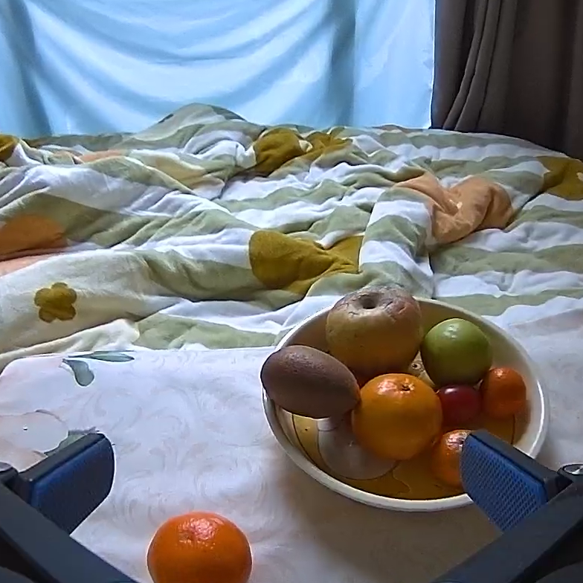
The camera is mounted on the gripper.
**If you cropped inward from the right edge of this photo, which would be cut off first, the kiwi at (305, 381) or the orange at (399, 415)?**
The orange

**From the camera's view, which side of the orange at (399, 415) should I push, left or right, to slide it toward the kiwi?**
Right

